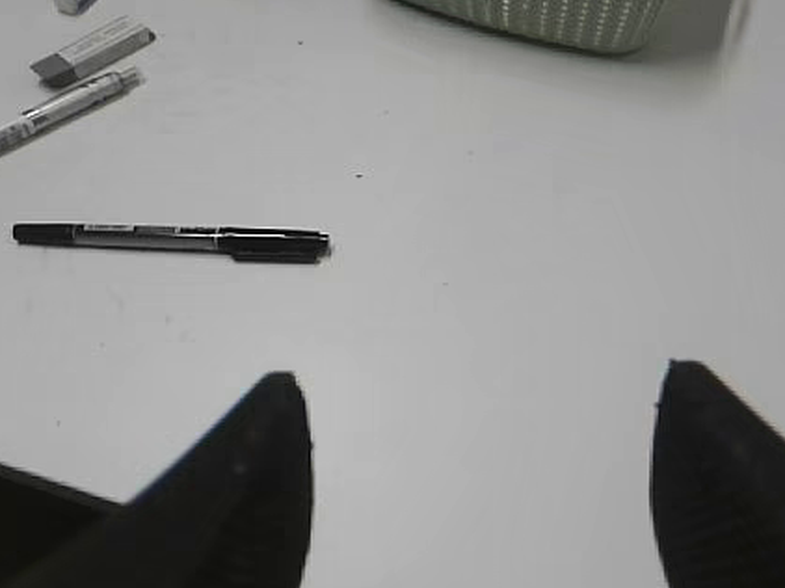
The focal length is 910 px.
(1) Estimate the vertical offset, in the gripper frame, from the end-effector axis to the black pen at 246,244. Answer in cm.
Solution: down: 9.4 cm
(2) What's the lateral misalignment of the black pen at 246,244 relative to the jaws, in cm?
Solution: left: 10.4 cm
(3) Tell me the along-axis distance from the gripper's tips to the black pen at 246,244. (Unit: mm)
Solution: 275 mm
